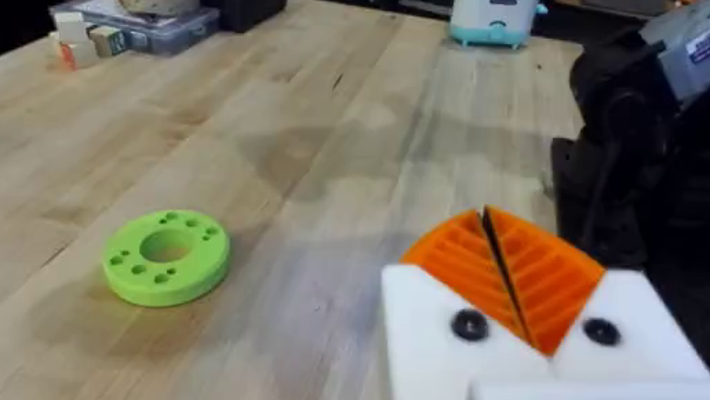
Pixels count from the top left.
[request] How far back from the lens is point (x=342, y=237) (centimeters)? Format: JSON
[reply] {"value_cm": 42.2}
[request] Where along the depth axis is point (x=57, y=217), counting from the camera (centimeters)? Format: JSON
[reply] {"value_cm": 41.5}
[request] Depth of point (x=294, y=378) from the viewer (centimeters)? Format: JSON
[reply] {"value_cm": 31.2}
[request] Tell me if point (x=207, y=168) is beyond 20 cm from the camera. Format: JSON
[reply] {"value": true}
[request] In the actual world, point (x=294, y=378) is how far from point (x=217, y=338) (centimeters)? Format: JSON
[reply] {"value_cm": 6.0}
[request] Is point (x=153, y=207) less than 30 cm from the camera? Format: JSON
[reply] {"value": false}
